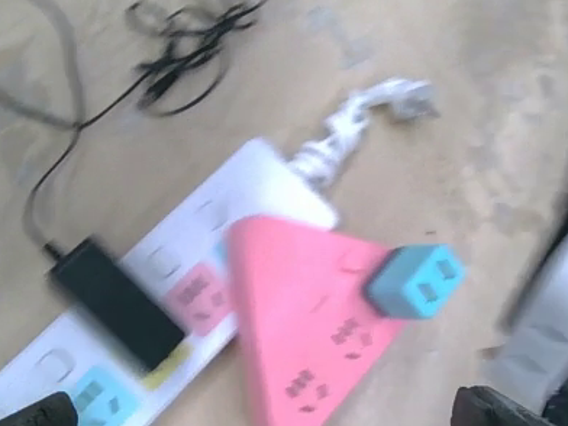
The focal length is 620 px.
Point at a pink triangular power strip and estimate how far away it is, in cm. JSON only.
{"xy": [316, 333], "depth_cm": 36.1}
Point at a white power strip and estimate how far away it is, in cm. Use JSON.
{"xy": [68, 362], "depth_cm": 33.9}
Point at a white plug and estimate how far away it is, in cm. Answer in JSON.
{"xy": [406, 94], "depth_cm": 45.0}
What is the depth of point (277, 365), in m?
0.35
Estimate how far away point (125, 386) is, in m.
0.35
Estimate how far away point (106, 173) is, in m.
0.39
